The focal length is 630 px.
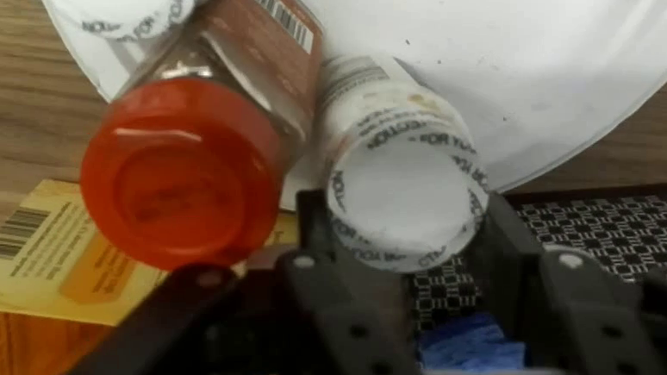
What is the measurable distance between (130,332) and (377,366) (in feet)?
0.133

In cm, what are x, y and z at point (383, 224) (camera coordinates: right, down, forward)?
(1.1, 0.8, 14.8)

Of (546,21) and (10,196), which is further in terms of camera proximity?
(10,196)

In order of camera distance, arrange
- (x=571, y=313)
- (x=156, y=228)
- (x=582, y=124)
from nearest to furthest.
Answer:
(x=571, y=313)
(x=156, y=228)
(x=582, y=124)

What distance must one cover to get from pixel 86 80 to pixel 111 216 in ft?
0.427

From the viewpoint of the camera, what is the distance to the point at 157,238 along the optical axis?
0.128m

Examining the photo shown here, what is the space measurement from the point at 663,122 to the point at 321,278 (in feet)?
0.580

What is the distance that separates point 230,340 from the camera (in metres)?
0.115

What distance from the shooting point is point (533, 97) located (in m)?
0.231

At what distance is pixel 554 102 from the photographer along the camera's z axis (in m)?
0.231

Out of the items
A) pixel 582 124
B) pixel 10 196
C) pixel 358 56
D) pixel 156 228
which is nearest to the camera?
pixel 156 228

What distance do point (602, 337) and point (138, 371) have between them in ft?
0.228

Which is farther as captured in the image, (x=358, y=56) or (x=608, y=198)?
(x=608, y=198)

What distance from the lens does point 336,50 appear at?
0.219 m

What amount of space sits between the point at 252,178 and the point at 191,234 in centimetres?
1.8

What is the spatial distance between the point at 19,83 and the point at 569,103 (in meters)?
0.208

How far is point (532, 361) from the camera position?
13.2 centimetres

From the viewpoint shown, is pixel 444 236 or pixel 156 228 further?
pixel 444 236

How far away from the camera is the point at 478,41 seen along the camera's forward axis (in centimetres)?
22.1

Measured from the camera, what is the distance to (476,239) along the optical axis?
16.8 centimetres

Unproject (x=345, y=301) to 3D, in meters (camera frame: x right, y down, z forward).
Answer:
(0.002, 0.019, 0.109)

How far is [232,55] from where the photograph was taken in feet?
0.455

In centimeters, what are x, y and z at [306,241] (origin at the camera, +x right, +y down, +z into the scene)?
(-0.6, 1.2, 13.9)
